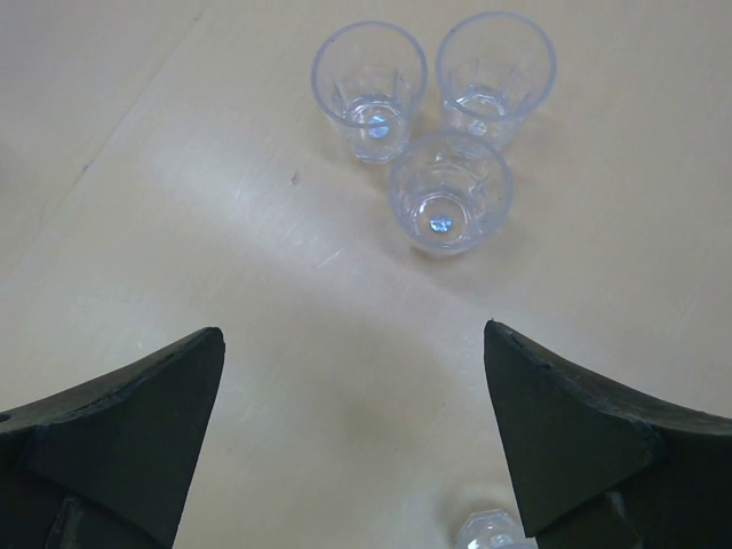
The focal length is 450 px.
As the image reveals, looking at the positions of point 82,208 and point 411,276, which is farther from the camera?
point 82,208

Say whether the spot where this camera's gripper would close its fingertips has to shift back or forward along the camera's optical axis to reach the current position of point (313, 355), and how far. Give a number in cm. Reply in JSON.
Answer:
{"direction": "forward", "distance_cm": 14.5}

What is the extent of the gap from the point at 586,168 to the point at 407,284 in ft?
0.466

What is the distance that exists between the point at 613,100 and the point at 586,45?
0.146ft

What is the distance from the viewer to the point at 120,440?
88 mm

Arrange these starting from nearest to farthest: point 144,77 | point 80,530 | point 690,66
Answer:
point 80,530 < point 690,66 < point 144,77

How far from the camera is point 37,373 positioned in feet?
1.008

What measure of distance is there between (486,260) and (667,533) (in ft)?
0.787

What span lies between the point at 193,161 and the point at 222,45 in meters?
0.093

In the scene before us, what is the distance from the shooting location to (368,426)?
0.285 metres

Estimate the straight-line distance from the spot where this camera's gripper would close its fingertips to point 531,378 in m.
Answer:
0.062

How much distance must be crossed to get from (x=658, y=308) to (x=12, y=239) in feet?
1.462

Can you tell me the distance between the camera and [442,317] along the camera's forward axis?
292mm

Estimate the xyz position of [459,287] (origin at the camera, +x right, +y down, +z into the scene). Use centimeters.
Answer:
(5.9, 0.6, 29.4)

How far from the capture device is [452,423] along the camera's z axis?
28.1 centimetres

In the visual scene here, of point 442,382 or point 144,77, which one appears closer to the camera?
point 442,382

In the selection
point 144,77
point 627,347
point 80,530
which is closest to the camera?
point 80,530

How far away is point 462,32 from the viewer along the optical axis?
0.852ft

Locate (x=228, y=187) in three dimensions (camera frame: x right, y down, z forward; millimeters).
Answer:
(-98, -64, 317)

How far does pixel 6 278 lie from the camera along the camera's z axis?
31.9 cm

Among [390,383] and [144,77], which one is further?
[144,77]

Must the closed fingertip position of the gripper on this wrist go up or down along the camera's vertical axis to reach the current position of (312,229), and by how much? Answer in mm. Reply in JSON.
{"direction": "up", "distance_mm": 52}

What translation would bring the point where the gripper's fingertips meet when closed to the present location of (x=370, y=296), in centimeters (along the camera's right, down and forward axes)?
(0.6, -0.7, 14.8)

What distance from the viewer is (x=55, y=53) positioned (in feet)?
1.129

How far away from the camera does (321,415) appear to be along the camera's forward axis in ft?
0.946

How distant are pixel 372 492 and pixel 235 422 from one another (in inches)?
3.85

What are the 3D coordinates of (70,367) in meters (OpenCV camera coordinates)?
(-0.204, 0.062, 0.306)
